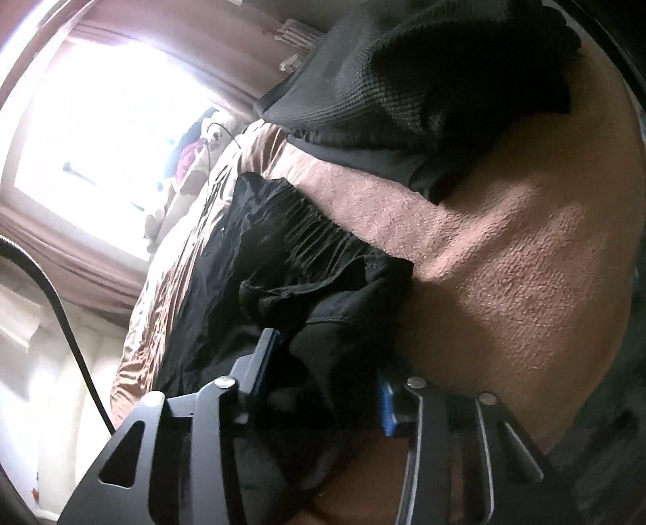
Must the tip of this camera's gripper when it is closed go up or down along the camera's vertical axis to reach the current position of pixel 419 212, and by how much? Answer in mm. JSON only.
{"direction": "up", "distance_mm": 71}

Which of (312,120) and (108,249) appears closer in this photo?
(312,120)

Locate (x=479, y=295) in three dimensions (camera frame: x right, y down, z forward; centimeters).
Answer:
(7.1, 1.1, 9.6)

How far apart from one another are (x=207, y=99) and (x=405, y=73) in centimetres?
160.3

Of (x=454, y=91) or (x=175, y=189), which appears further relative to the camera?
(x=175, y=189)

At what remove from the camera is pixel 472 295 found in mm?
98

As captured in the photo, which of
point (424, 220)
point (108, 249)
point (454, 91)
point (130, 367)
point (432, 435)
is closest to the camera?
point (432, 435)

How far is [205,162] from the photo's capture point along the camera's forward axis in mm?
1417

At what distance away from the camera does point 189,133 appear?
1405 millimetres

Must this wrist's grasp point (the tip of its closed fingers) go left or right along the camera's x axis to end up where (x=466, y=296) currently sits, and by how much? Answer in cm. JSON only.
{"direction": "right", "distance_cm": 6.5}

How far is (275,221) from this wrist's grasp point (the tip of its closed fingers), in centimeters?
13.1

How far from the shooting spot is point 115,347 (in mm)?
1339

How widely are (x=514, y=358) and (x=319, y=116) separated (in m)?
0.204

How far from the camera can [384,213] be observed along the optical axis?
0.158 meters

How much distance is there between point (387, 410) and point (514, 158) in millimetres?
138

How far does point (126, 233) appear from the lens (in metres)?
1.574

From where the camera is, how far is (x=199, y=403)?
63 mm

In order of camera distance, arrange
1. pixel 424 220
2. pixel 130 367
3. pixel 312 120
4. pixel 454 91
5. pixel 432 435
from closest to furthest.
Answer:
pixel 432 435 < pixel 454 91 < pixel 424 220 < pixel 312 120 < pixel 130 367

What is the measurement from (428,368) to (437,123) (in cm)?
11.8

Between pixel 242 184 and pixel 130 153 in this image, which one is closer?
pixel 242 184

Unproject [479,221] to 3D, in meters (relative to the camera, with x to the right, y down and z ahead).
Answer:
(0.080, -0.025, 0.106)

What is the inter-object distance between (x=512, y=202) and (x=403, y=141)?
73mm

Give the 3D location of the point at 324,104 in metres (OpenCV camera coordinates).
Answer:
(0.003, -0.128, 0.164)

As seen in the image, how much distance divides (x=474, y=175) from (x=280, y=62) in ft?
5.462

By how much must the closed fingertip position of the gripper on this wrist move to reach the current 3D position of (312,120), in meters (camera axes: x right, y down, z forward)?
(-0.008, -0.165, 0.059)

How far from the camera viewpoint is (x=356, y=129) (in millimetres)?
152

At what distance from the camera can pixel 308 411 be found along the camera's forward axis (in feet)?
0.322
